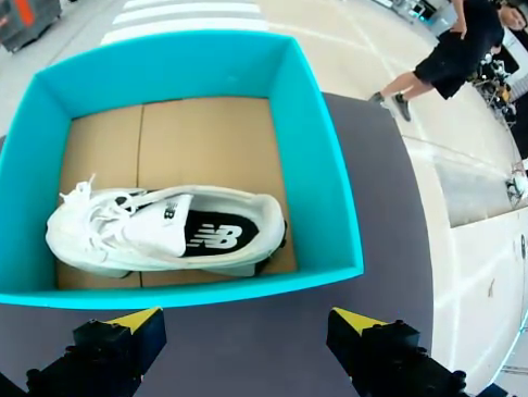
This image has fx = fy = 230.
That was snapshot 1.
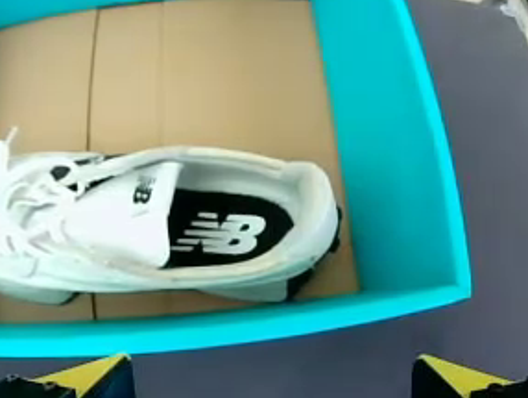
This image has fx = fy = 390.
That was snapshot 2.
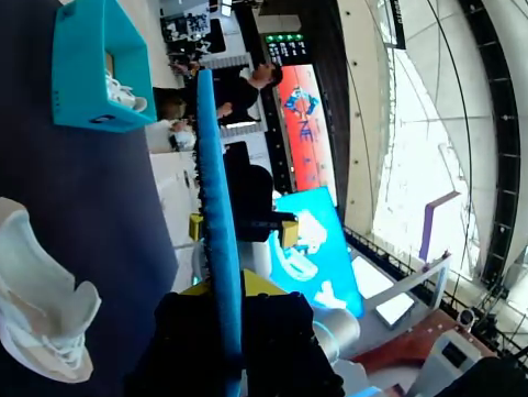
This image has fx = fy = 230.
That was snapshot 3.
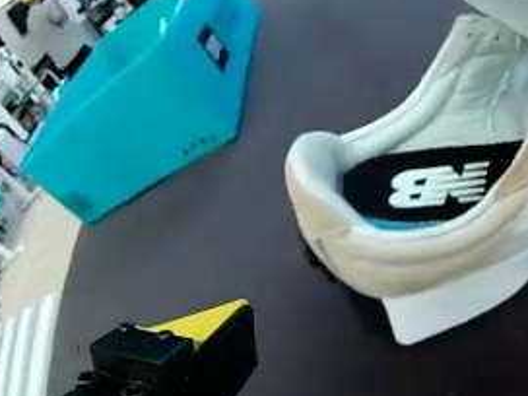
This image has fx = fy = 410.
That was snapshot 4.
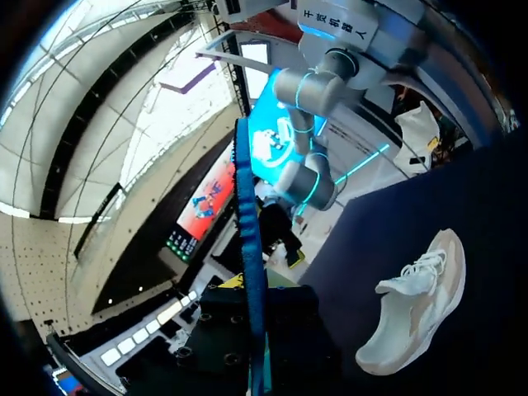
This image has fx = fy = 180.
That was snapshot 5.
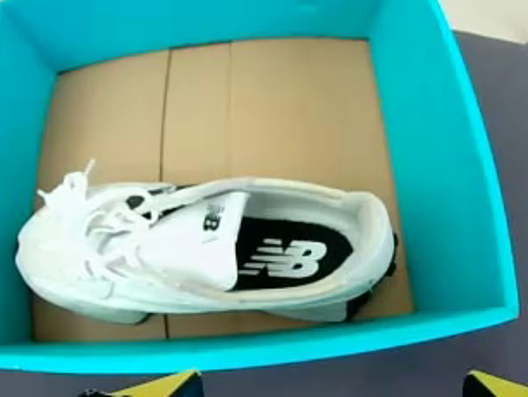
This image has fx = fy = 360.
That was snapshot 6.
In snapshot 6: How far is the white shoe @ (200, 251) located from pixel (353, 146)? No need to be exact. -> Approx. 19cm.
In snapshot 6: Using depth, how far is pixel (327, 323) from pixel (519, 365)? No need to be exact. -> Approx. 21cm.
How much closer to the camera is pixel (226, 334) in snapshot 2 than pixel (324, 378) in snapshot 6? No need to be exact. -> 11cm.
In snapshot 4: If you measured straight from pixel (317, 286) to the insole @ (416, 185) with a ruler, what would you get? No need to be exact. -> Approx. 12cm.
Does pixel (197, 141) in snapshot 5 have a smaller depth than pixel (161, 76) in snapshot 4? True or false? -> False.
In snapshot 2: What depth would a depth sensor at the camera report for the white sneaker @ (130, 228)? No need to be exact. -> Approx. 19cm.
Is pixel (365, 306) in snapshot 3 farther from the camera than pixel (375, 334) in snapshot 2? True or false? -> True.
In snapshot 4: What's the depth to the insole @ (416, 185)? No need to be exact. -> Approx. 18cm.
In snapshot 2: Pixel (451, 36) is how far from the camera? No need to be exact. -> Approx. 39cm.
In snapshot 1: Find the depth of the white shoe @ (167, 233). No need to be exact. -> Approx. 18cm.
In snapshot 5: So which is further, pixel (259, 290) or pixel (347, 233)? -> Pixel (347, 233).
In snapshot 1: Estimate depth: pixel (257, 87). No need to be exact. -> Approx. 34cm.
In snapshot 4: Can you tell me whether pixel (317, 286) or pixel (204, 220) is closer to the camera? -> Pixel (317, 286).
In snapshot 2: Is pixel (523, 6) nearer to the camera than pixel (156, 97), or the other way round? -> Pixel (156, 97).
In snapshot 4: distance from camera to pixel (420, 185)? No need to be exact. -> Approx. 18cm.
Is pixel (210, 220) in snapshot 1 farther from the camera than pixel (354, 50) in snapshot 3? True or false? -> False.
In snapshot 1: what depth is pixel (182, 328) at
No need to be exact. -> Approx. 24cm.
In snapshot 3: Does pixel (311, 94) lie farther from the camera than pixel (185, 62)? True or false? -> True.
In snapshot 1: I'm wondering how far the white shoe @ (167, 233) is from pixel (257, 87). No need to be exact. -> Approx. 28cm.
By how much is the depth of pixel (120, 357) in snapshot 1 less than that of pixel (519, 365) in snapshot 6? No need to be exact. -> 20cm.
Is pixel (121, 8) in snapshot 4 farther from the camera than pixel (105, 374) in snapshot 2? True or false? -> True.
